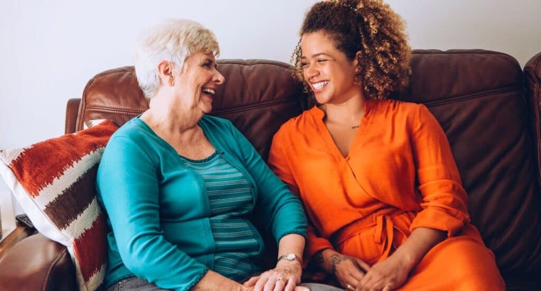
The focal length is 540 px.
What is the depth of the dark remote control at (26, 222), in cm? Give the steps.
Edges: (18, 214), (32, 229)
Real span across the line of sight ≈ 7.9 cm
Span in the image = √((32 − 18)² + (229 − 214)²) = 21 px
Depth = focal length × real span ÷ span in the image = 540 × 7.9 ÷ 21 = 203.1 cm
